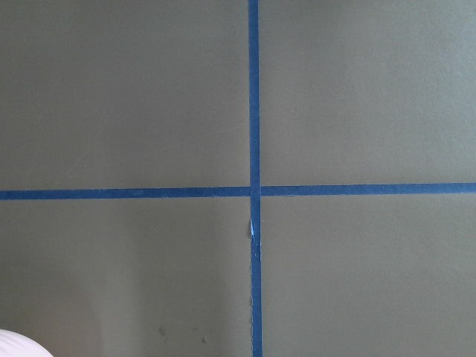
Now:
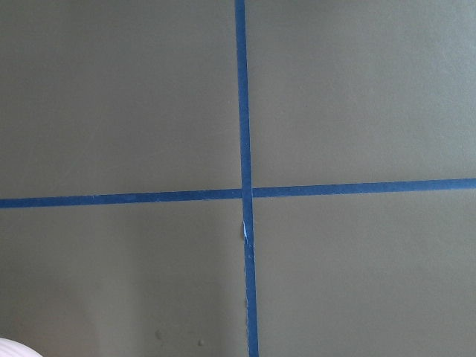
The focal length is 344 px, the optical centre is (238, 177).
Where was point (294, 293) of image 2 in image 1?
[299, 293]
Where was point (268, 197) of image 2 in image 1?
[276, 196]
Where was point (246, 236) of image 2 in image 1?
[253, 235]
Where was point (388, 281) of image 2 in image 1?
[395, 283]
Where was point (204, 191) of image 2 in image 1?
[211, 188]
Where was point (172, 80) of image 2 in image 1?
[182, 75]
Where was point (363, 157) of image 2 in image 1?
[373, 158]
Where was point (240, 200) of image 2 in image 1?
[248, 198]
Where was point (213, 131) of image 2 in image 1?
[223, 127]
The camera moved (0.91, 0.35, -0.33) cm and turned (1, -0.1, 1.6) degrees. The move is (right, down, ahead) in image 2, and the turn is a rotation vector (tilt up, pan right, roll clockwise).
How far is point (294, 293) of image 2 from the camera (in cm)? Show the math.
In image 1: (299, 293)
Lens distortion: small
Corrected for the turn = (299, 293) rotated by (-1, 0.1, -1.6) degrees = (303, 298)
Disparity in x = 303 - 294 = 9 px, too small to triangulate
Estimated depth ≈ 34.6 cm
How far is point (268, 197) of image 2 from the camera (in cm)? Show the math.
In image 1: (276, 196)
Lens distortion: small
Corrected for the turn = (276, 196) rotated by (-1, 0.1, -1.6) degrees = (277, 201)
Disparity in x = 277 - 268 = 9 px, too small to triangulate
Estimated depth ≈ 35.1 cm
